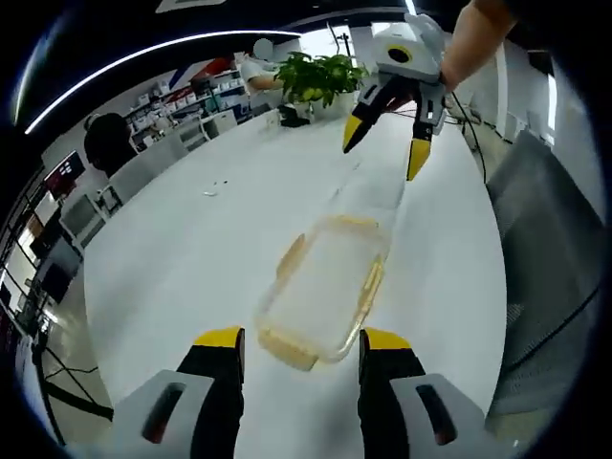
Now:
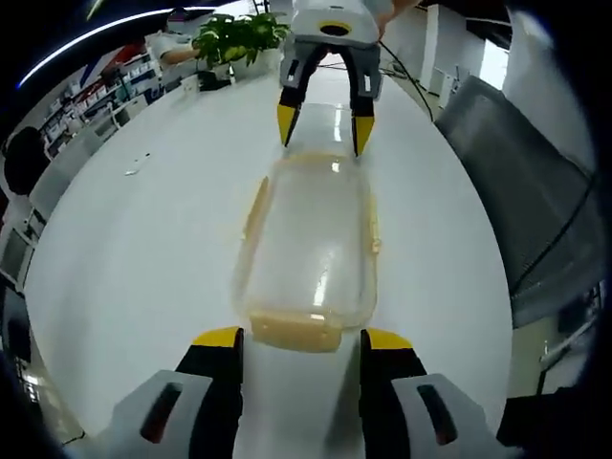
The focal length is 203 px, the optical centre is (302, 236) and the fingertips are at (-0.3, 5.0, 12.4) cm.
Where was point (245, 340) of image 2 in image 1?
[247, 343]
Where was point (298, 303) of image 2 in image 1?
[298, 330]
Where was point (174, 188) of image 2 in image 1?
[240, 219]
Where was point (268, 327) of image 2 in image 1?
[270, 340]
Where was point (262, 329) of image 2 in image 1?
[266, 340]
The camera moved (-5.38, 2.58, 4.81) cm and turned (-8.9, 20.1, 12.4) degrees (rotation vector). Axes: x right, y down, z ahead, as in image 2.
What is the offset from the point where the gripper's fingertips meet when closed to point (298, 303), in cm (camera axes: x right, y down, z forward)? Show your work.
Same point in image 1: (298, 330)
Lens distortion: small
With the camera's turn undone = (298, 330) rotated by (8.9, -20.1, -12.4) degrees = (244, 304)
Shift in x = 244 - 298 = -54 px
Pixels from centre = 244 - 302 = -58 px
Depth = (focal length * move right - pixels from centre * move ahead) / shift = (203 * (-5.38) - (-58) * 4.81) / (-54) = (-1092.14 - (-278.98)) / (-54) = -813.16 / (-54) = 15.1 cm
Right of the camera: about -0.3 cm
Down from the camera: about 5.1 cm
From the fingertips = (right, down, depth) - fingertips = (-0.3, 5.1, 15.1) - (-0.3, 5.0, 12.4) = (0.0, 0.1, 2.7) cm
Between the fingers? no
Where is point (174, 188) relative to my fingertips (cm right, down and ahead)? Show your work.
Same point in image 1: (240, 219)
Lens distortion: too large to triangulate
Depth: about 23.1 cm
Right of the camera: about -17.5 cm
Down from the camera: about -6.5 cm
From the fingertips = (right, down, depth) - fingertips = (-17.5, -6.5, 23.1) - (-0.3, 5.0, 12.4) = (-17.2, -11.5, 10.7) cm
Between the fingers? no
